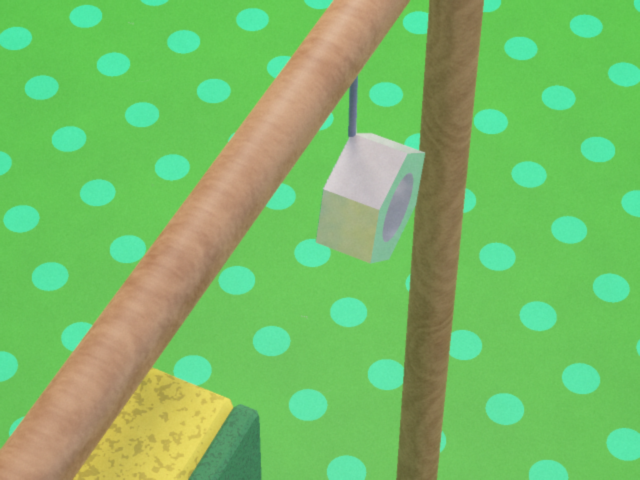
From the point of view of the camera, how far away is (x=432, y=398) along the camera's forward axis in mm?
731

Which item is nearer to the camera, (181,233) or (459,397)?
(181,233)

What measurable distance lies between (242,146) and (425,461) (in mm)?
319

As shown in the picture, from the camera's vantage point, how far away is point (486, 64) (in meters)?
1.17

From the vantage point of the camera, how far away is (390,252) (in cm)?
55.6

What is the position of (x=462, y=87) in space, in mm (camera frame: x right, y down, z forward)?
(44, -47, 604)

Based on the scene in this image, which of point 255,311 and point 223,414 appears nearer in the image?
point 223,414

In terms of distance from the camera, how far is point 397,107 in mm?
1145

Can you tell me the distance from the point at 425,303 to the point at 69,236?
16.96 inches

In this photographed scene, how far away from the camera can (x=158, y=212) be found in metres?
1.09

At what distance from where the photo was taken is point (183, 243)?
45.0 centimetres

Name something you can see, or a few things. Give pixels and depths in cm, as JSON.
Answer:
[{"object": "nut", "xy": [369, 197], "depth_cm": 53.1}]

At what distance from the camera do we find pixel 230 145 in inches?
18.56

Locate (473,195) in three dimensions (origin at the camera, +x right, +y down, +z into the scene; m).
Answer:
(0.086, -0.025, 1.102)

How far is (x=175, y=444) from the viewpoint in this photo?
44.6 centimetres

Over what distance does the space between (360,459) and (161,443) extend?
0.55 m

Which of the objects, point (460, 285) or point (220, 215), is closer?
point (220, 215)

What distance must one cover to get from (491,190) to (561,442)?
0.17 meters
